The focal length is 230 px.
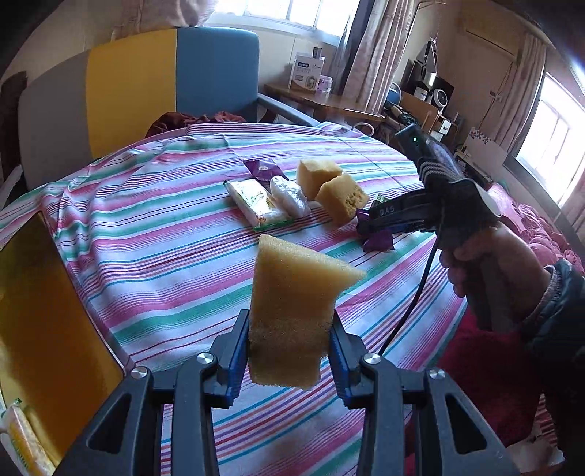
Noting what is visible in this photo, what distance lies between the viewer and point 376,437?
0.040 m

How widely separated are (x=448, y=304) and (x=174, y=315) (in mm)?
333

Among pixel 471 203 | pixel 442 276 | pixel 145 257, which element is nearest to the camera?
pixel 471 203

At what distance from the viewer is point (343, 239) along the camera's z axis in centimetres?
29.1

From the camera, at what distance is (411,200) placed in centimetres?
17.1

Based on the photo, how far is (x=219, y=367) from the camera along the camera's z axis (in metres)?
0.071

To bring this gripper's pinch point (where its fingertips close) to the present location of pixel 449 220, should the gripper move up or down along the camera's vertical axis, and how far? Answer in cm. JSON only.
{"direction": "up", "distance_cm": 6.2}

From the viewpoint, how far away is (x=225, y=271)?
0.735 ft

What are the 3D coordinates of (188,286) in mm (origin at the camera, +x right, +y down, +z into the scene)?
(-96, 30, 203)

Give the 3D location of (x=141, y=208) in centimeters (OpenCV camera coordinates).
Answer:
(-19.9, -6.4, 25.6)

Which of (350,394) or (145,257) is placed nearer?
(350,394)

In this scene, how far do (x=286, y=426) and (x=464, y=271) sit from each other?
0.651ft

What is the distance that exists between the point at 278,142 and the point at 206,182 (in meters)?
0.230

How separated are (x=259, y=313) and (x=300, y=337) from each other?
0.072ft

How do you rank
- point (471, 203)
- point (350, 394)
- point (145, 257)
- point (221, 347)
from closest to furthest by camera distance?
point (350, 394)
point (221, 347)
point (471, 203)
point (145, 257)

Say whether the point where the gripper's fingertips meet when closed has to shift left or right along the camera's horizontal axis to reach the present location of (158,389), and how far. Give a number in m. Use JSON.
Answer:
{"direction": "left", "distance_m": 0.045}

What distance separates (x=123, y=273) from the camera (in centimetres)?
18.3

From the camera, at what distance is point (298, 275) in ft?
0.305

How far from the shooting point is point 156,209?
0.261 meters

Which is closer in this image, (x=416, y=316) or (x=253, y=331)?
(x=253, y=331)

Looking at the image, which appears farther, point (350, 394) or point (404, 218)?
point (404, 218)

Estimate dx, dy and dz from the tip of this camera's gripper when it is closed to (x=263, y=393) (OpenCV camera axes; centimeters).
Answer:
(-1.9, 7.3, 2.1)

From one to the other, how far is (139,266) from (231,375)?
0.192m

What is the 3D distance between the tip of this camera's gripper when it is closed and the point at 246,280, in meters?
0.101

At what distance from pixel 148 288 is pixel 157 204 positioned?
13.6cm

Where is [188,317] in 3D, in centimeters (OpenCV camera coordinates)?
(-8.8, 5.6, 18.2)

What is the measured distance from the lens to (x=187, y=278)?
0.682ft
